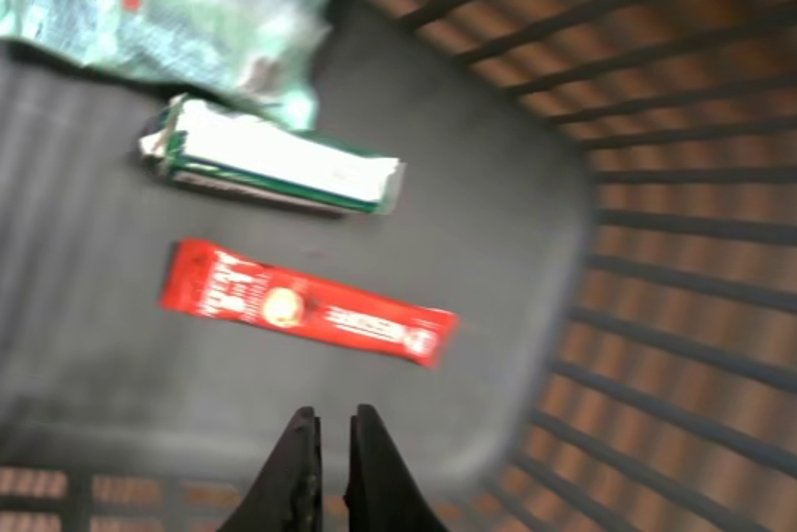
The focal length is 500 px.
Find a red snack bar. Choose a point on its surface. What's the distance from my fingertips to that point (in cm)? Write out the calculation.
Where the fingertips would meet: pixel (334, 433), depth ≈ 9.5 cm
Red snack bar: pixel (223, 287), depth ≈ 21.8 cm
Ahead = object depth - fingertip depth = 21.8 - 9.5 = 12.3 cm
Right of the fingertips ≈ -5.0 cm
Down from the fingertips ≈ -2.1 cm
Total distance = √(ahead² + right² + down²) = √(12.3² + (-5.0)² + (-2.1)²) = 13.4 cm
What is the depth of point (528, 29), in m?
0.212
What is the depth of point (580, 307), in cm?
31.5
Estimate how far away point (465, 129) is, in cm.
27.2
